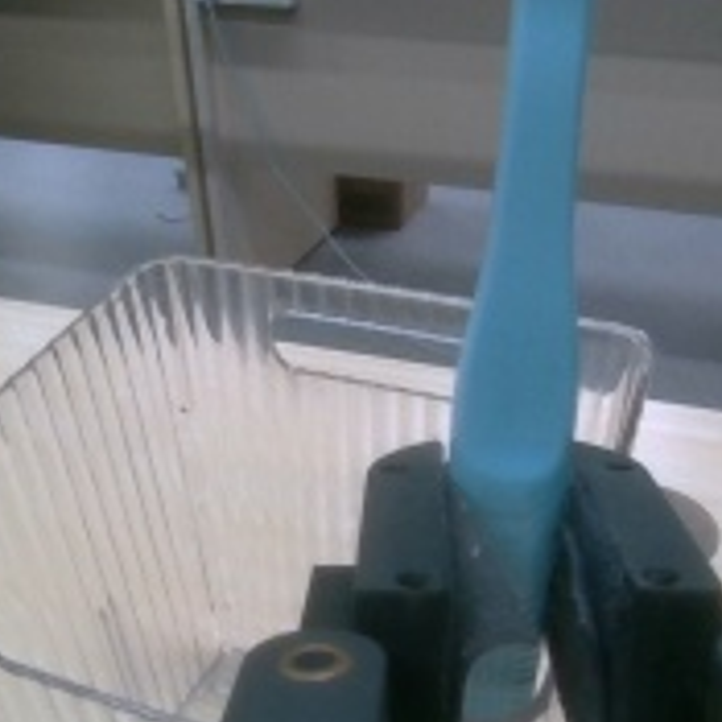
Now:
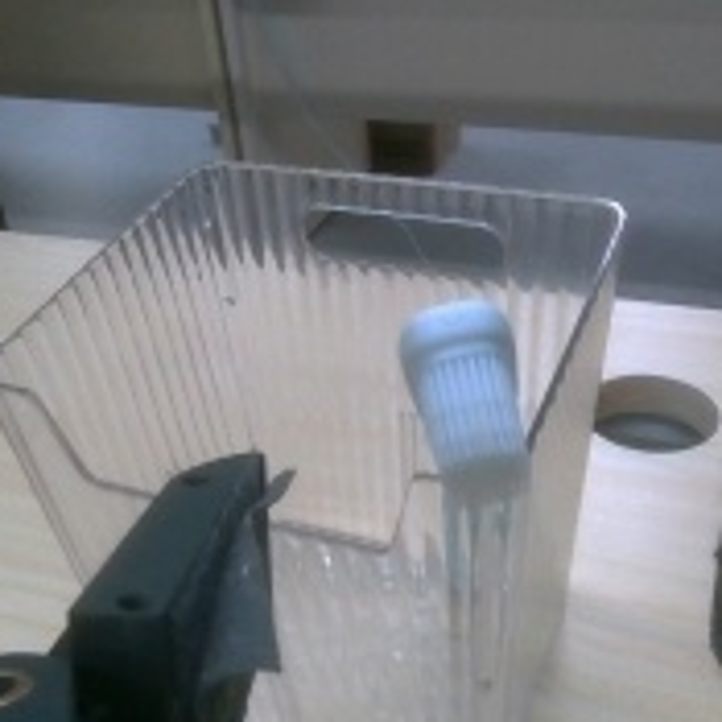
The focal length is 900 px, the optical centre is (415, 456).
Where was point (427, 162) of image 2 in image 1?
[393, 218]
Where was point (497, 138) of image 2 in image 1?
[465, 198]
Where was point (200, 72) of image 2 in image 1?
[167, 119]
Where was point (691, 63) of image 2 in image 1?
[660, 135]
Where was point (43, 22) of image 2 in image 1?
[9, 63]
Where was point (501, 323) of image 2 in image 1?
moved
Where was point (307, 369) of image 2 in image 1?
[270, 487]
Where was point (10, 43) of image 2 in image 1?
out of view
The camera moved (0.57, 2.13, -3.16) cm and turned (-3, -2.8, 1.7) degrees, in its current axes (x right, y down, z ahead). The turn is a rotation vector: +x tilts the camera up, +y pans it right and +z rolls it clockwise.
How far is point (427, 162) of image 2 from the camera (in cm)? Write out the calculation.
Same point in image 1: (393, 218)
Lens distortion: small
Without the rotation = (393, 218) rotated by (3, 2.8, -1.7) degrees = (429, 167)
Parallax in y = 167 - 162 = 5 px, too small to triangulate
Depth: about 203.7 cm
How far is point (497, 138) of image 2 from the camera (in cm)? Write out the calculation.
Same point in image 1: (465, 198)
Lens distortion: small
Without the rotation = (465, 198) rotated by (3, 2.8, -1.7) degrees = (502, 143)
Parallax in x = 502 - 497 = 5 px, too small to triangulate
Depth: about 225.7 cm
